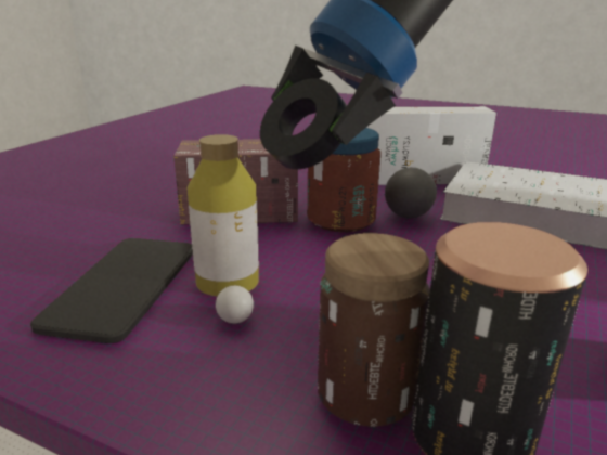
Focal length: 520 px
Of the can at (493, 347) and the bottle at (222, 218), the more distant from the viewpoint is the bottle.
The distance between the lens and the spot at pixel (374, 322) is 26 centimetres.
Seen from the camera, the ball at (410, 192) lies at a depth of 56 centimetres.
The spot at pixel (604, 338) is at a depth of 38 centimetres.
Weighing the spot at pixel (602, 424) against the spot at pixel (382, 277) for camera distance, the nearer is the spot at pixel (382, 277).
